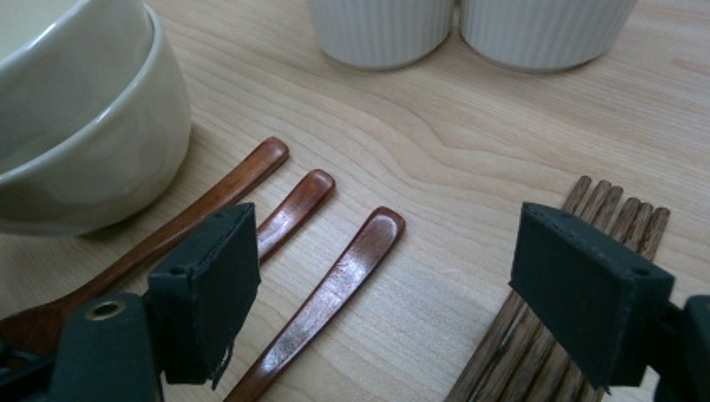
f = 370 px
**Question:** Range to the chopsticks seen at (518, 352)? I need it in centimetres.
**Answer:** 12.0 cm.

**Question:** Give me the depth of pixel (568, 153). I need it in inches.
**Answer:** 6.5 in.

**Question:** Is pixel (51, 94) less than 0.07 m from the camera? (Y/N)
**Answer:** N.

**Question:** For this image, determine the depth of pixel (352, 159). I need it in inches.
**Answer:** 7.1 in.

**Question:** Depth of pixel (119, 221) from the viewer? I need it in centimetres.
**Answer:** 16.6 cm.

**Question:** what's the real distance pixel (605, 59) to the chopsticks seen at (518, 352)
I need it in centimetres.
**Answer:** 16.6 cm.

